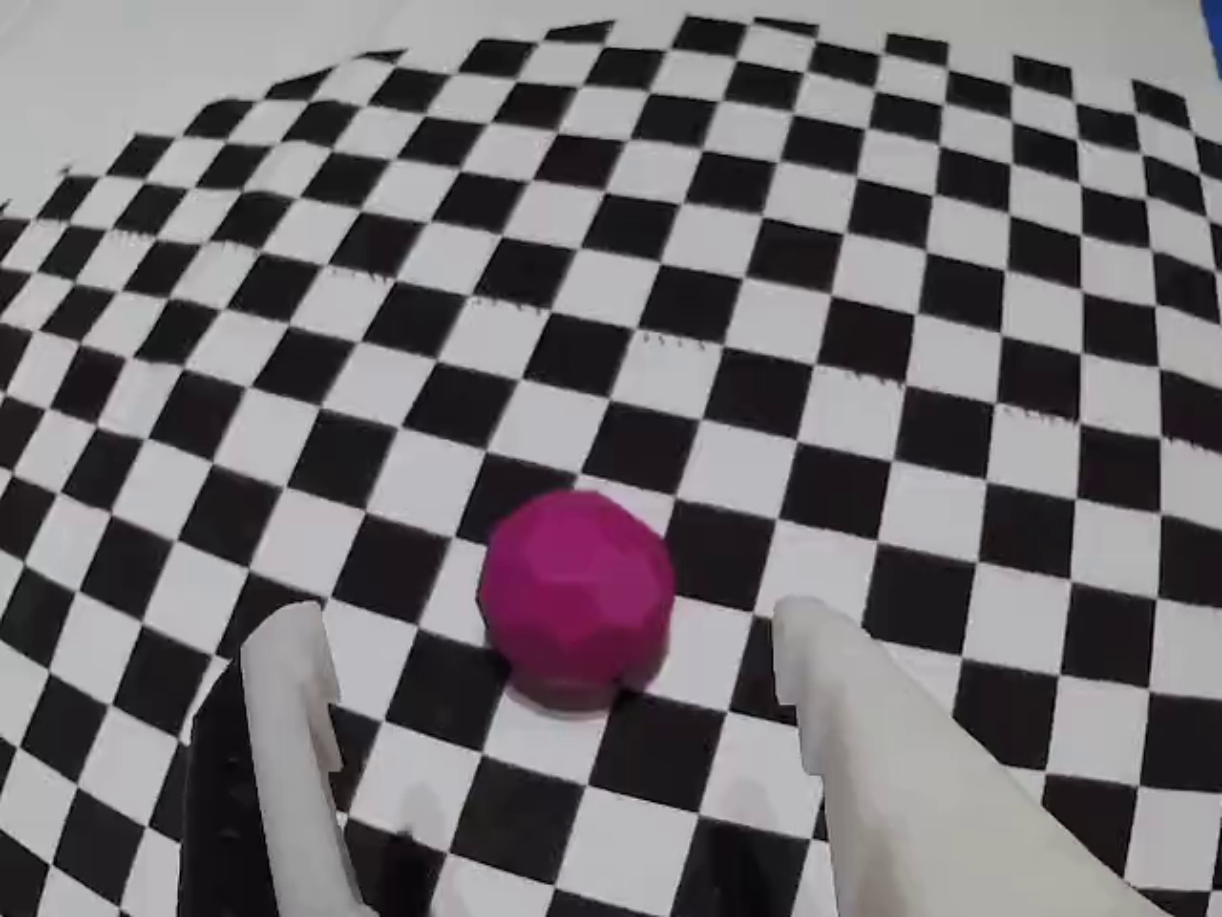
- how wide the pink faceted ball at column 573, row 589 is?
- 0.032 metres
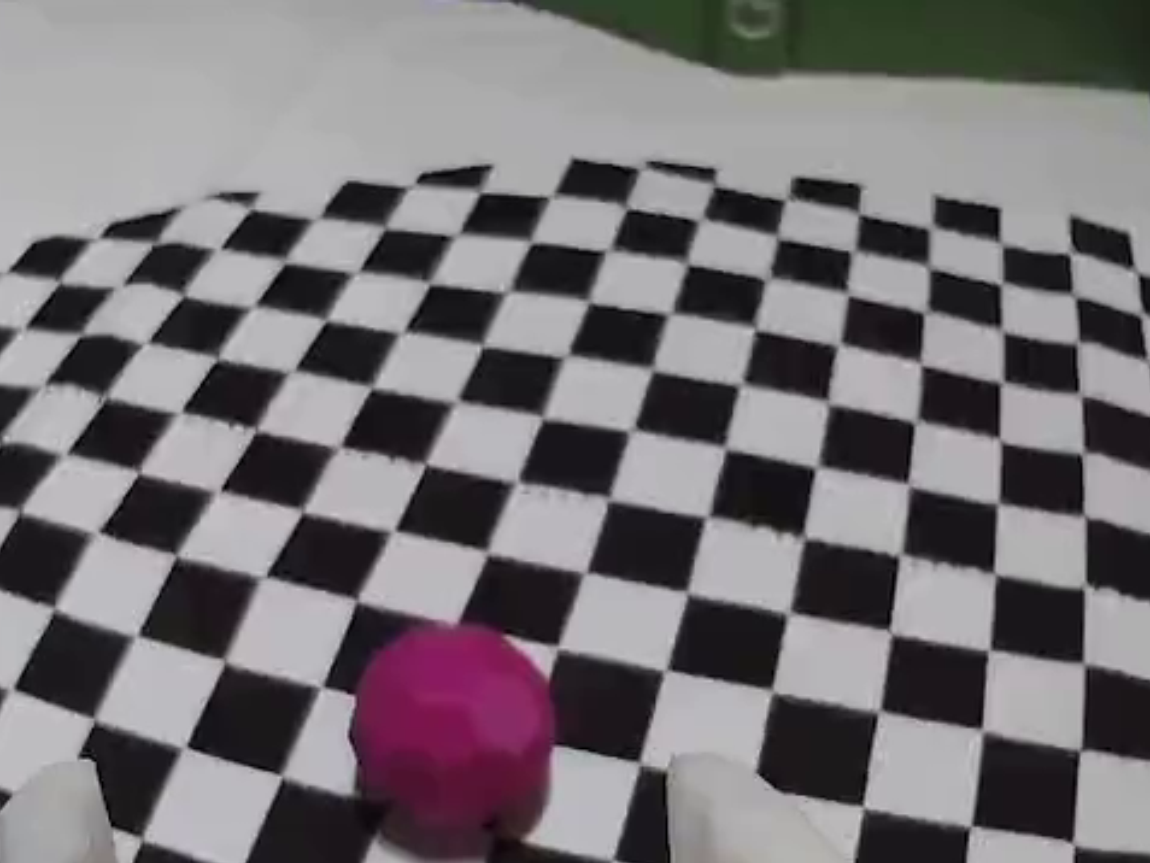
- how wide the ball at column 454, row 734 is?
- 0.032 metres
